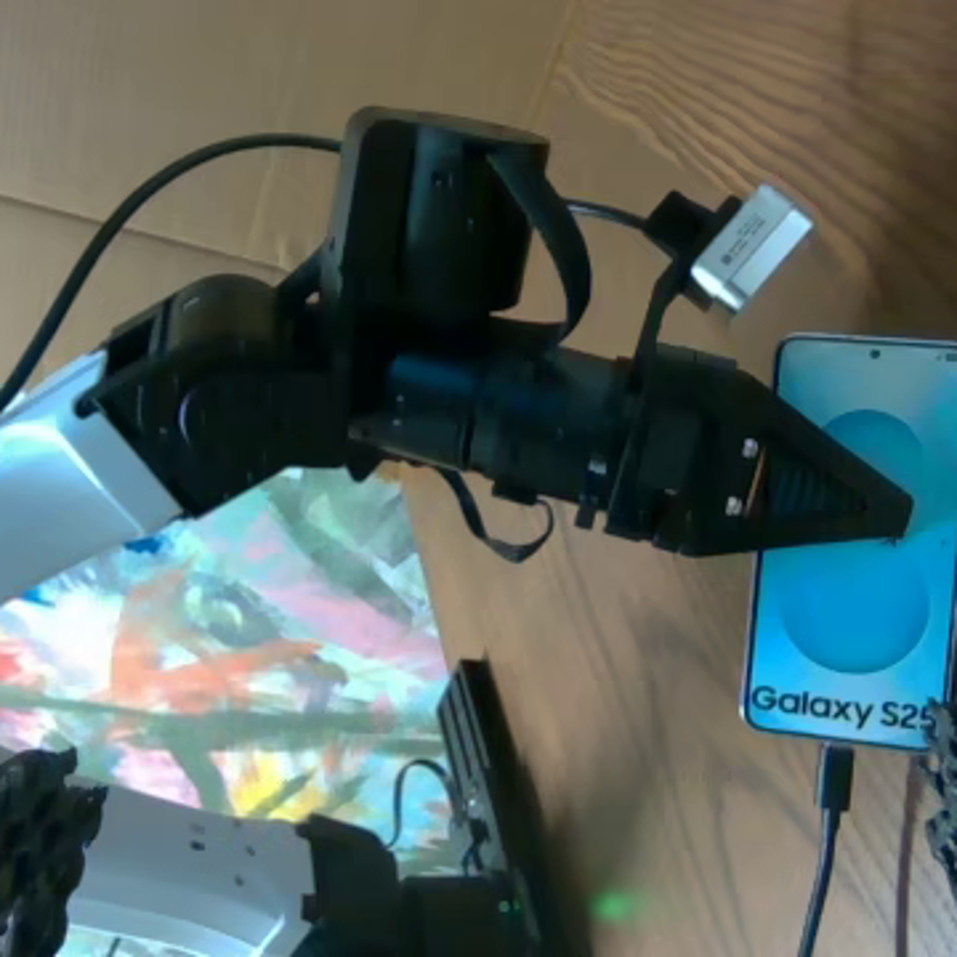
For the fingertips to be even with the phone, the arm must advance 18.2 cm.
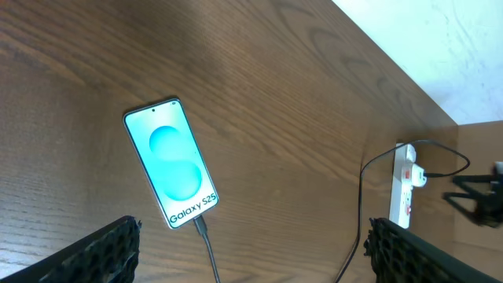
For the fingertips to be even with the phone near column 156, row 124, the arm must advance 20.2 cm.
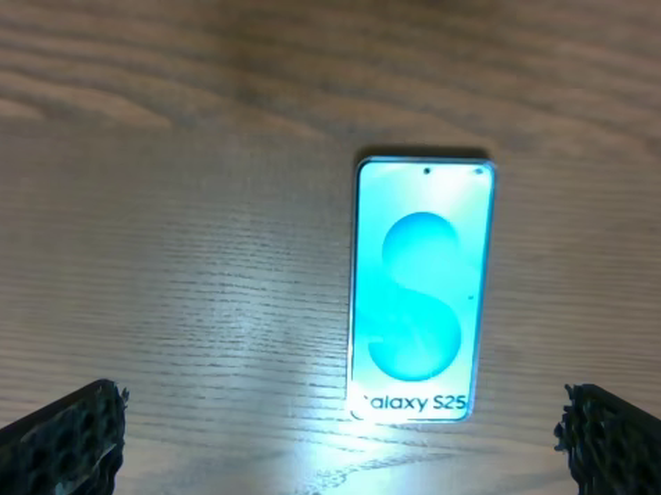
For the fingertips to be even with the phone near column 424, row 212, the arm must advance 13.9 cm.
